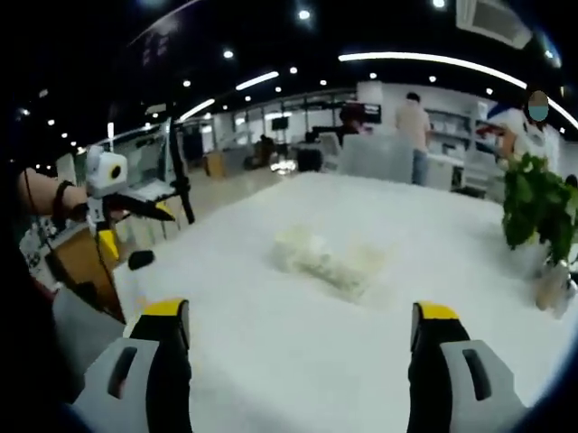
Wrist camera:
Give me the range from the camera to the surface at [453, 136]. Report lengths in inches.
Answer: 120.8in.
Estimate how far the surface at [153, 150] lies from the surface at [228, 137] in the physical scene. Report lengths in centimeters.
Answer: 252.5cm.
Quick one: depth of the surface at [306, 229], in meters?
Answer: 0.386m.
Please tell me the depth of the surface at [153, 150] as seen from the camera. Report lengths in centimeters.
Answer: 440.0cm.
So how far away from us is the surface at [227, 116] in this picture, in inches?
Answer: 207.5in.
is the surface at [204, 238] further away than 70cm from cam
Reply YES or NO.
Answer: NO.
